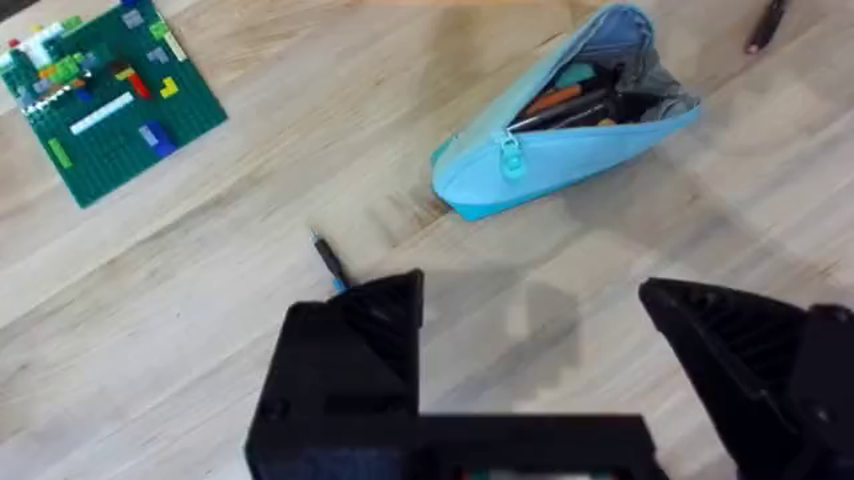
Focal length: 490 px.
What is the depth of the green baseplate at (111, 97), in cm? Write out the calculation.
True size ≈ 15.2 cm
Endpoints: (40, 142), (176, 57)
Size in pixels = √((176 − 40)² + (142 − 57)²) = 160 px
Distance from the camera = focal length × true size / size in pixels = 490 × 15.2 / 160 = 46.5 cm
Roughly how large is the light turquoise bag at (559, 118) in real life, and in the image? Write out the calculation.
True size ≈ 23.1 cm
Endpoints: (438, 194), (658, 57)
Size in pixels = √((658 − 438)² + (194 − 57)²) = 259 px
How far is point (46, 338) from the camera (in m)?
0.446
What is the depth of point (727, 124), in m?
0.480
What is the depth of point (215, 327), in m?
0.448
